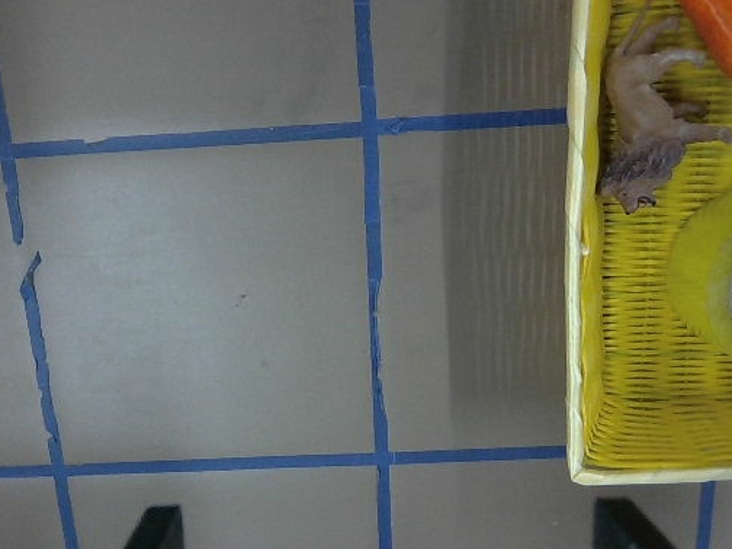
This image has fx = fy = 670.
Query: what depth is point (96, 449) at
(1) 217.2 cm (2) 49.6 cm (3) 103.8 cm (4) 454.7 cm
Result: (2) 49.6 cm
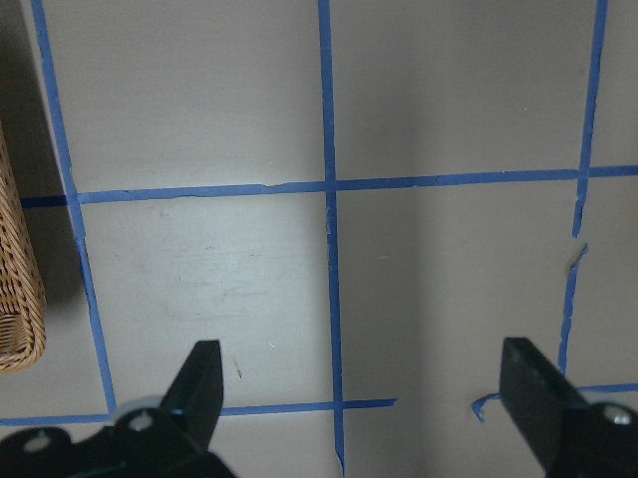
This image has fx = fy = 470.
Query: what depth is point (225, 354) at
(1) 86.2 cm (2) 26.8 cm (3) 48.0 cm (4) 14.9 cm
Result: (3) 48.0 cm
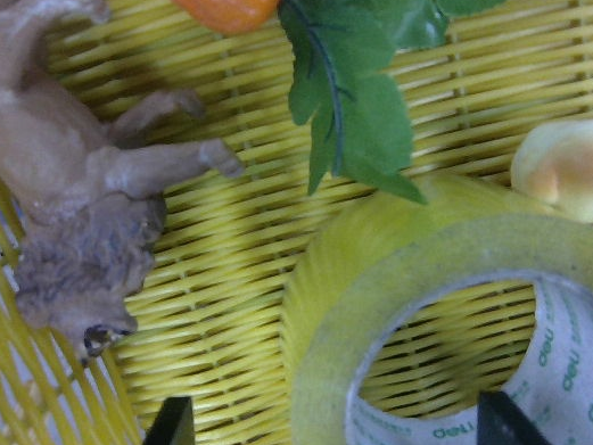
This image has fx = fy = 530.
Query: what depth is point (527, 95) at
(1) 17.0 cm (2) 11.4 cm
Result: (1) 17.0 cm
